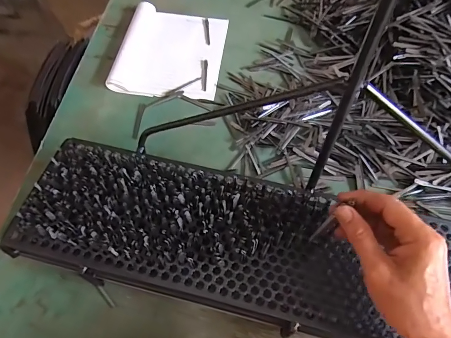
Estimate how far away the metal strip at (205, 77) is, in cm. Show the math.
Endpoints: (204, 59), (204, 91)
True span ≈ 5.3 cm
Apparent span = 91 − 59 = 32 px
Focal length ≈ 340 px
Depth = focal length × true span ÷ apparent span = 340 × 5.3 ÷ 32 = 56.3 cm
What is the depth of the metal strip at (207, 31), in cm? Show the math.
Endpoints: (205, 18), (208, 45)
True span ≈ 4.9 cm
Apparent span = √((208 − 205)² + (45 − 18)²) = 27 px
Depth = focal length × true span ÷ apparent span = 340 × 4.9 ÷ 27 = 61.7 cm
